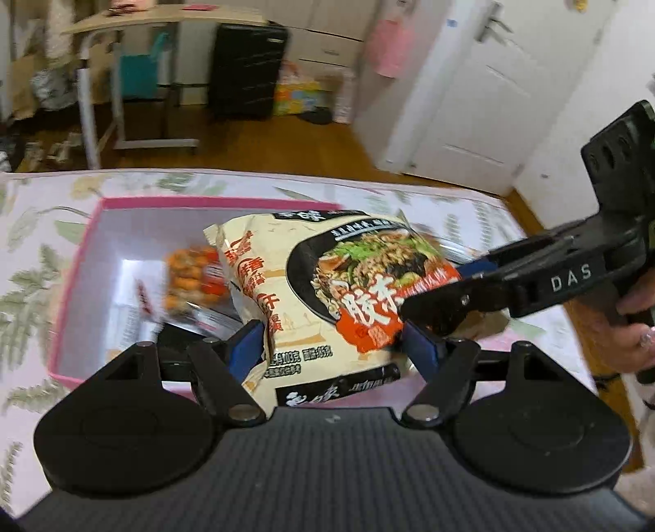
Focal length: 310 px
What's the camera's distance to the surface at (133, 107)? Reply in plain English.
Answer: The depth of the surface at (133, 107) is 1106 mm.
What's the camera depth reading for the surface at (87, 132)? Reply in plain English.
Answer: The range from the camera to the surface at (87, 132) is 655 mm.
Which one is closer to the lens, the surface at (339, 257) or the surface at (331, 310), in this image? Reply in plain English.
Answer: Looking at the surface at (339, 257) and the surface at (331, 310), the camera sits closer to the surface at (331, 310).
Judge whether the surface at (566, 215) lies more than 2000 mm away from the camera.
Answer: No.
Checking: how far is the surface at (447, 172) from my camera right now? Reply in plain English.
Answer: The surface at (447, 172) lies at roughly 1593 mm from the camera.
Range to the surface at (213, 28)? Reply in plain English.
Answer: Seen from the camera, the surface at (213, 28) lies at a depth of 1133 mm.
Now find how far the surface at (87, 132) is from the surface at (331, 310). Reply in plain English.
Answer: The Euclidean distance from the surface at (331, 310) to the surface at (87, 132) measures 988 mm.
